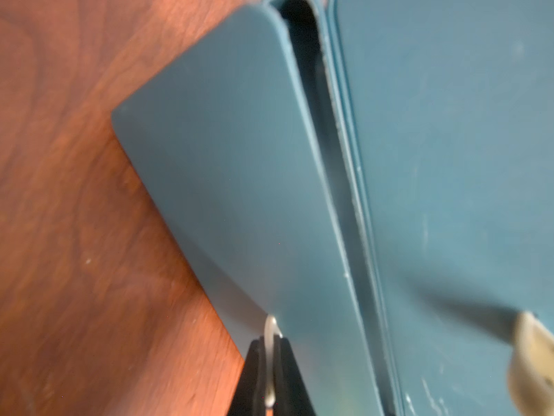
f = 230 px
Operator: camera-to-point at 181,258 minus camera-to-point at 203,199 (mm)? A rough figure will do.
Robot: 30
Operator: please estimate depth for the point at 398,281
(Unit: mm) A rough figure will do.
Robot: 71
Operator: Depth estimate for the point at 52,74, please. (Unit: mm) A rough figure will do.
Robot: 73
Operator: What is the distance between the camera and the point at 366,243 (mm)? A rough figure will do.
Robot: 70
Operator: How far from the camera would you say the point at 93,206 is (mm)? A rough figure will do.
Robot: 82
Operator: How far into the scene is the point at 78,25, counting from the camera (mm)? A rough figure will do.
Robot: 80
